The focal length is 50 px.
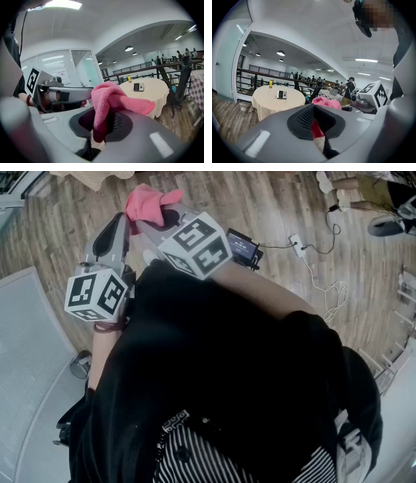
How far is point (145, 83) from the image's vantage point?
0.80 metres

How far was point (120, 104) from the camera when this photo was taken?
80 millimetres

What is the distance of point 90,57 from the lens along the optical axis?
2124mm

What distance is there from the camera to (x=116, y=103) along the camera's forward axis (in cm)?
8.2

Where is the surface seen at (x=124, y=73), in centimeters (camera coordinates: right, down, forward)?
(81.4, -27.2, 170.8)

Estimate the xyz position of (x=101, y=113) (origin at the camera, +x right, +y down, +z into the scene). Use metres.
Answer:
(-0.002, 0.057, 0.074)

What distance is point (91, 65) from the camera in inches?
88.77

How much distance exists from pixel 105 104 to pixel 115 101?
0.061 feet

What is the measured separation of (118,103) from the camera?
81 mm

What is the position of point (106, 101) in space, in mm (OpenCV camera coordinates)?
(7, 37, 81)

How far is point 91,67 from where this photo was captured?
2.28 metres

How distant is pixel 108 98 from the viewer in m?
0.08

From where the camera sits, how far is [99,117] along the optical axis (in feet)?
0.24
